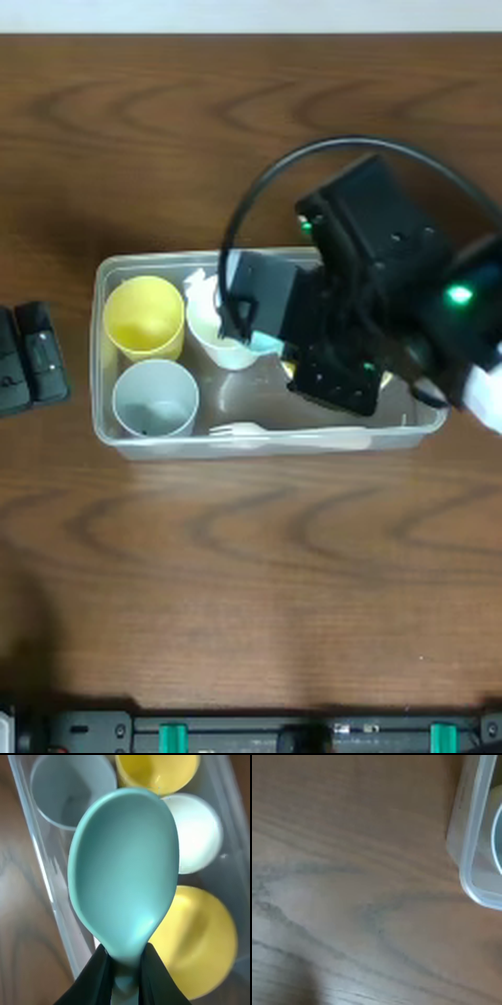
the point at [263, 793] depth value (cm): 32
the point at [437, 776] depth value (cm): 33
the container located at [481, 795] distance to camera (cm): 24
the point at [281, 914] distance from viewpoint (cm): 34
closer to viewer the point at [399, 844] vs the point at [470, 860]: point at [470, 860]
lens-to-point at [386, 890] distance (cm): 34
lens-to-point at [400, 795] distance (cm): 33
